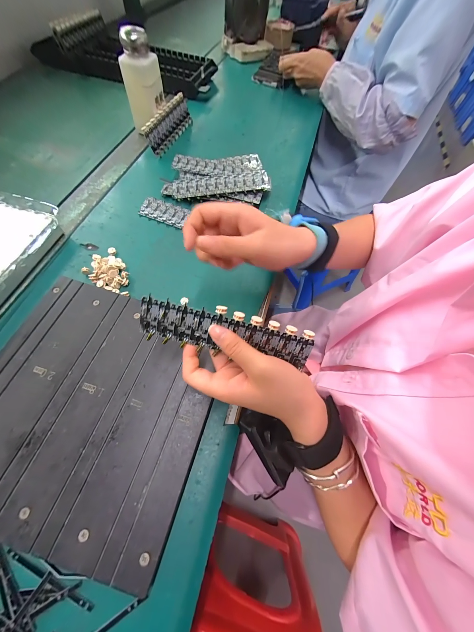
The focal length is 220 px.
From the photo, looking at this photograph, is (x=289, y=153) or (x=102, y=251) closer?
(x=102, y=251)

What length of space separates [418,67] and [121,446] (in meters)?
0.757

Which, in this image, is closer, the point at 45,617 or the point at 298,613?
the point at 45,617

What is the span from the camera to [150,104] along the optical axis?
38.5 cm

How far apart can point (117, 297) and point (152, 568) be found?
25.5 centimetres

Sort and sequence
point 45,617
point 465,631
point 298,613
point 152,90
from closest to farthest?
1. point 465,631
2. point 45,617
3. point 152,90
4. point 298,613

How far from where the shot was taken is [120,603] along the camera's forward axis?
171mm

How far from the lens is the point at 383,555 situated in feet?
0.561

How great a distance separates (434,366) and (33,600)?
0.357m

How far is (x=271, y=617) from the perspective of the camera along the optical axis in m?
0.389

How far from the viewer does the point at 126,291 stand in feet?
0.935

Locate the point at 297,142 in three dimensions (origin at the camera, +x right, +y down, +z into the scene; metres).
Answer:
(0.131, -0.373, 0.473)

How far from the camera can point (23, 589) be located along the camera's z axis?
0.171 metres

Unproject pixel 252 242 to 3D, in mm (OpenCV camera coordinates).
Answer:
(14, -66, 198)

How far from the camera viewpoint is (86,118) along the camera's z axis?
0.455 m

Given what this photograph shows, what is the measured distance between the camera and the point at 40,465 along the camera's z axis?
0.194 m

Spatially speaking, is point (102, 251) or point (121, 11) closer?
point (102, 251)

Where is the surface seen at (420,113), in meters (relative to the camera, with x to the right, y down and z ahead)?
(0.382, -0.421, 0.457)

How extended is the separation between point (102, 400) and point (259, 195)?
0.371 meters

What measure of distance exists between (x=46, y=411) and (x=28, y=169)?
41.6 centimetres

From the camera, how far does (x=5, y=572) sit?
174 millimetres

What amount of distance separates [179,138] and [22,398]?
0.501 meters

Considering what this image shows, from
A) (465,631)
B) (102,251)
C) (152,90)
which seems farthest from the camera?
(152,90)
